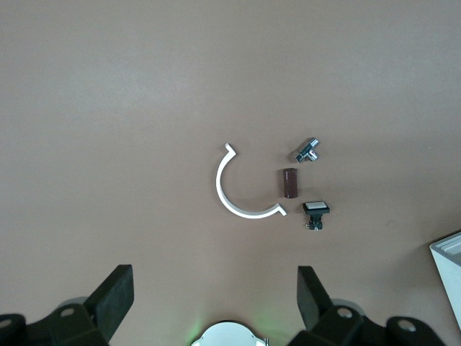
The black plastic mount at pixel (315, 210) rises 1.3 in from the work surface.
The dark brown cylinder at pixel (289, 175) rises 1.0 in from the work surface.
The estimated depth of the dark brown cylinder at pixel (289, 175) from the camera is 23.3 in.
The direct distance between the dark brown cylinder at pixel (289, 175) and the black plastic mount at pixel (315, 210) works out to 3.7 in.
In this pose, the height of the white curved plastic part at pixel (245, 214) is 0.9 in.
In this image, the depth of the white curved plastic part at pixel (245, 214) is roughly 24.3 in.
